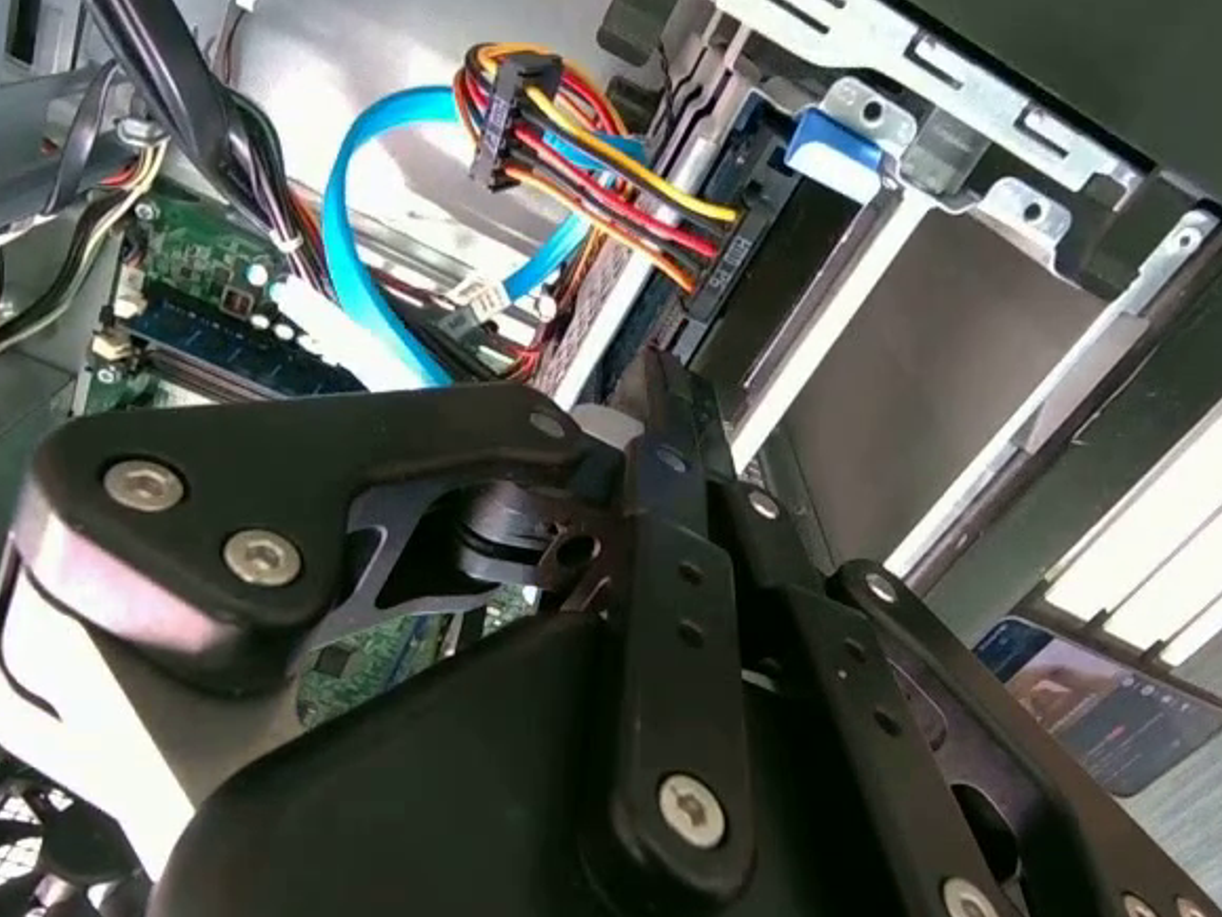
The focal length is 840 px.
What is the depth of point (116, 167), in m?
0.260
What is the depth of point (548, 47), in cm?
28.0
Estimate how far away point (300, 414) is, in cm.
9.1
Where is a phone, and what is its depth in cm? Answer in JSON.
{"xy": [1124, 717], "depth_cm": 42.6}
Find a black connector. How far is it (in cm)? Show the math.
Position in the image: (525, 72)
Edges: (491, 190), (535, 56)
Apparent span = √((535 - 491)² + (190 - 56)²) = 141 px
Physical span ≈ 2.4 cm
Distance from the camera = focal length · physical span / apparent span = 840 · 2.4 / 141 = 14.3 cm
